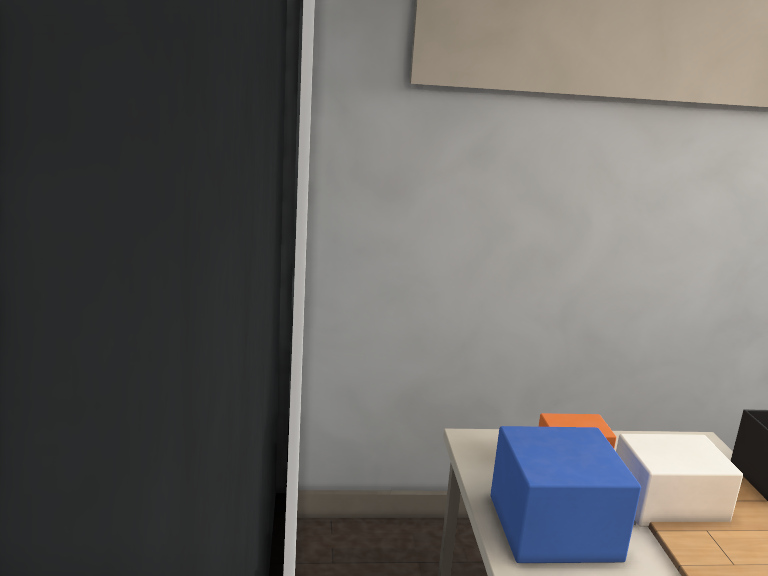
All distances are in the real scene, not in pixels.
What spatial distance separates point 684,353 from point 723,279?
0.352m

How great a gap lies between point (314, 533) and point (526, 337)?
3.993 ft

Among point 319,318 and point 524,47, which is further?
point 319,318

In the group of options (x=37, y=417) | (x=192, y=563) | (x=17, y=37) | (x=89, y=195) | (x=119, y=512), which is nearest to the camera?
(x=17, y=37)

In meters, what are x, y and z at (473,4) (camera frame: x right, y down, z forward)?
(0.310, -0.981, 2.500)

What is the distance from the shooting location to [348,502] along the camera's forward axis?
314.6 centimetres

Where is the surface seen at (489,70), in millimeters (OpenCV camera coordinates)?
(376, -776, 2577)

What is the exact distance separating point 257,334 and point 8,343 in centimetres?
135.6

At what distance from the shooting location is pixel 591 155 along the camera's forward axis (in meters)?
2.774

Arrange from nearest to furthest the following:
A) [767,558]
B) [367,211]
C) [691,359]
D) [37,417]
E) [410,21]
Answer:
1. [37,417]
2. [767,558]
3. [410,21]
4. [367,211]
5. [691,359]

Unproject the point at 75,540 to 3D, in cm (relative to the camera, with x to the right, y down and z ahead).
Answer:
(-14.1, 11.6, 33.0)

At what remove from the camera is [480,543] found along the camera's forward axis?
1970 millimetres

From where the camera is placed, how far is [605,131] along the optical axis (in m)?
2.748

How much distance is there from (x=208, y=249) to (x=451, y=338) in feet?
7.493

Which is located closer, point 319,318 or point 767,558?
point 767,558

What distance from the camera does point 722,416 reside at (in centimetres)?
321.5

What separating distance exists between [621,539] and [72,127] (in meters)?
1.890

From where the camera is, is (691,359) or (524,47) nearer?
(524,47)

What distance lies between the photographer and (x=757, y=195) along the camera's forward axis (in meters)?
2.890

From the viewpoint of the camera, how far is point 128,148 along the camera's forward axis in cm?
40.2

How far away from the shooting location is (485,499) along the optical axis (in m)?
2.142

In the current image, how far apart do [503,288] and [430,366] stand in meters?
0.443

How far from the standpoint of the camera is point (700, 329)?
306.3 centimetres
